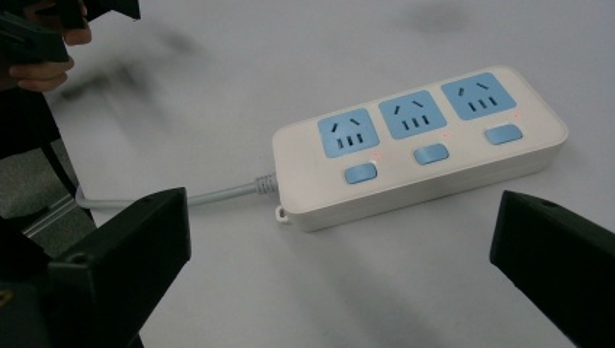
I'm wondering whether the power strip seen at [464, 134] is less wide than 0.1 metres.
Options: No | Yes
Yes
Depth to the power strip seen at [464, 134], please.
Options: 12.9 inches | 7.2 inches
7.2 inches
